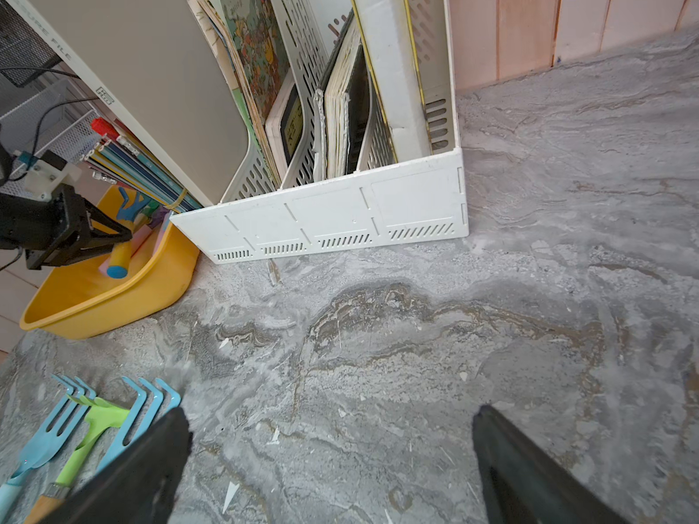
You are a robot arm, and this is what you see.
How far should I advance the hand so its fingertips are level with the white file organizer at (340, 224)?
about 0.227 meters
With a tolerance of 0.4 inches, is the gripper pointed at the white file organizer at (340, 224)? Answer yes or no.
no
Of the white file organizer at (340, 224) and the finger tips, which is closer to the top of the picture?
the white file organizer at (340, 224)
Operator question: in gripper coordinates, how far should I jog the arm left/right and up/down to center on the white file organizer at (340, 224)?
right 0.004 meters / down 0.023 meters
